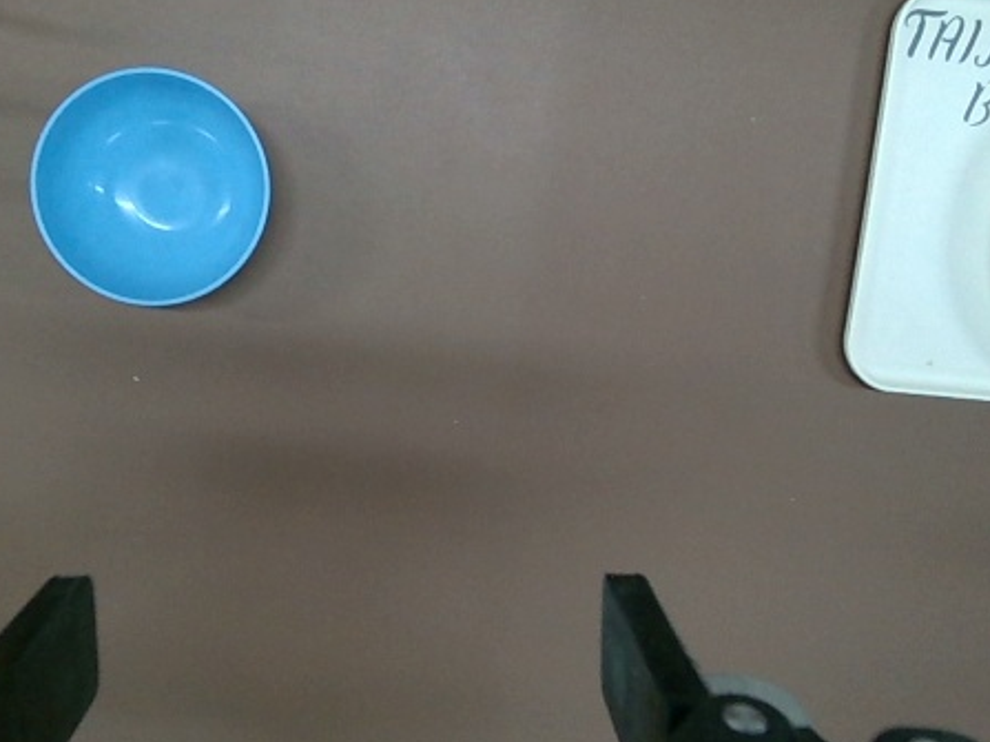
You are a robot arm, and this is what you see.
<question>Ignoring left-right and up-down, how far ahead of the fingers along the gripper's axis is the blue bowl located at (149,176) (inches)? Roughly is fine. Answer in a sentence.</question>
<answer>Projected onto the approach axis, the distance from the fingertips to the blue bowl located at (149,176) comes to 14in.</answer>
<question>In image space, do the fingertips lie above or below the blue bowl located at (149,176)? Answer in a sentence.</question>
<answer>The fingertips appear below the blue bowl located at (149,176) in the image.</answer>
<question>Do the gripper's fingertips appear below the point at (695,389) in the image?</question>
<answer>Yes.</answer>
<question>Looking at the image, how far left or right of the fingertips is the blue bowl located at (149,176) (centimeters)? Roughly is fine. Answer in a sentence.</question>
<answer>The arm's lateral step to align the jaws with the blue bowl located at (149,176) is 15cm to the left.</answer>
